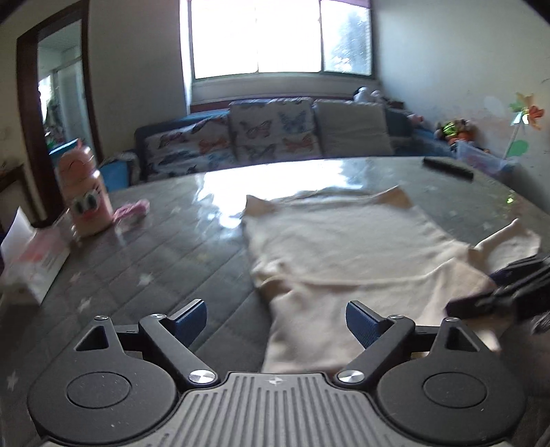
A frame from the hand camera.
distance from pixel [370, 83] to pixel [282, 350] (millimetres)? 3155
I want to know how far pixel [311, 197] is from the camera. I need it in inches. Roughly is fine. 17
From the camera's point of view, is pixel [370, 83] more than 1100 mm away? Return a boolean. True
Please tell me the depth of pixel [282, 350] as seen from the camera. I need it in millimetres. 178
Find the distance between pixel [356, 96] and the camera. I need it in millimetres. 1933
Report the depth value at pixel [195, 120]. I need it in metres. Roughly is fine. 1.64
